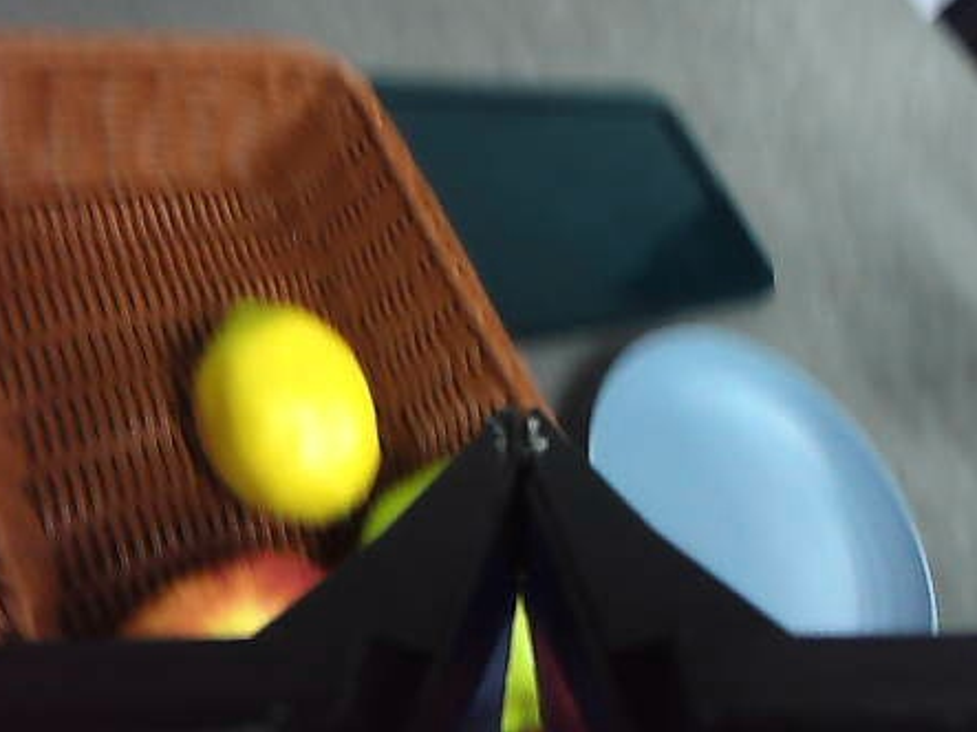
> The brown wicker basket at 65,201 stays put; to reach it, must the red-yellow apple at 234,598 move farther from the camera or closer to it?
Farther.
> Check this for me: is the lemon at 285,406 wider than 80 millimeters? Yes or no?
No.
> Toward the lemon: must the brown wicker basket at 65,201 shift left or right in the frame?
Right.
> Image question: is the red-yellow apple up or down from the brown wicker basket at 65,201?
Down.
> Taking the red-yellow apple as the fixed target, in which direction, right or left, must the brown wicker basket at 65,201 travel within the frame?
Right.
